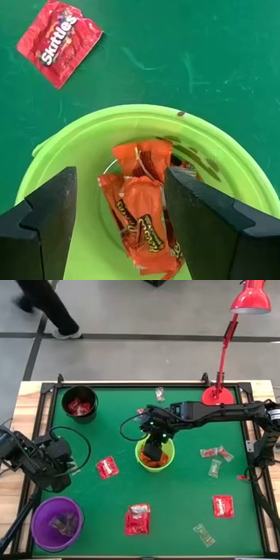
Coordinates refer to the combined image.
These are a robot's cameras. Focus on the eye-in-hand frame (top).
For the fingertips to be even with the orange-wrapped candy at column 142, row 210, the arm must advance 6.3 centimetres.
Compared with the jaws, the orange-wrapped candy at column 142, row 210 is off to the right.
